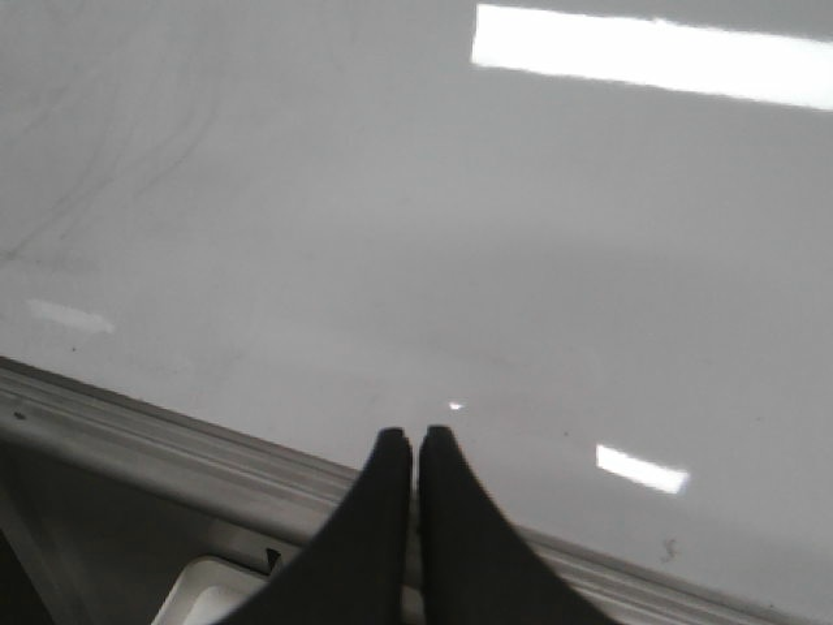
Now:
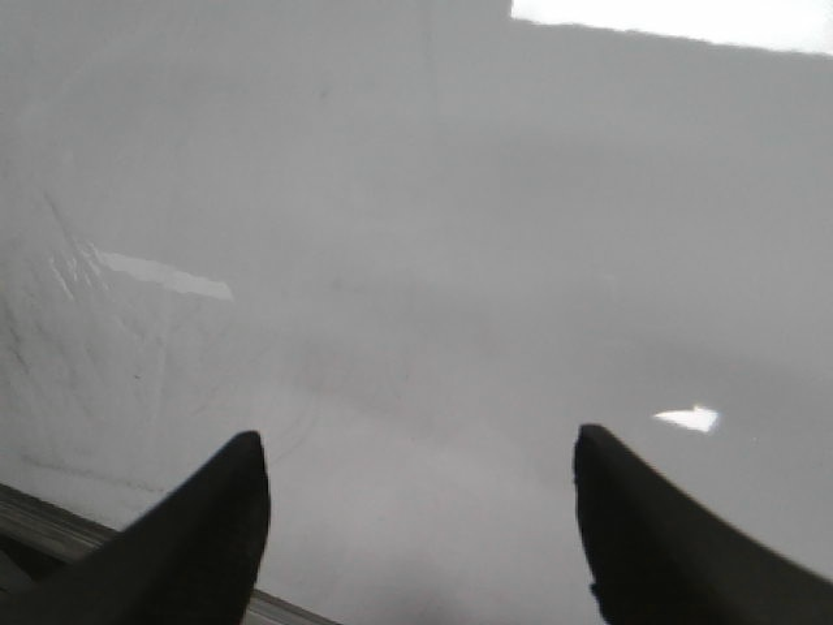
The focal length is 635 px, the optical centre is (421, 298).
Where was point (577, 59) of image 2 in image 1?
out of view
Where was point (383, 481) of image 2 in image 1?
[319, 201]
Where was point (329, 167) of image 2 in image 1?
out of view
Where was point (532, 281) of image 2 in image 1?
out of view
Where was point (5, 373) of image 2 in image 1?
out of view
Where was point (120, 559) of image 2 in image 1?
on the gripper
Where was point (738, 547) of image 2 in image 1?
on the gripper
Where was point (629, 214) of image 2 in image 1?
out of view
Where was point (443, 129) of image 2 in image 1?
out of view
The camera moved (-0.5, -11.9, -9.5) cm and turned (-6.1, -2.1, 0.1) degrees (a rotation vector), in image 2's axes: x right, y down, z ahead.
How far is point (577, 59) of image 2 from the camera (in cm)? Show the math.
In image 1: out of view, so can't triangulate
Depth by eye ≈ 24.0 cm
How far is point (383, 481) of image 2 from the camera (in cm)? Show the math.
In image 1: (319, 201)
Lens distortion: small
Corrected for the turn = (319, 201) rotated by (6.1, 2.1, -0.1) degrees = (341, 131)
Disparity in y = 131 - 481 = -350 px
Pixels from centre = 131 - 298 = -167 px
Depth = (focal length * move down - pixels from centre * move ahead) / disparity = (635 * (-11.9) - (-167) * (-9.5)) / (-350) = (-7556.5 - 1586.5) / (-350) = -9143 / (-350) = 26.1 cm
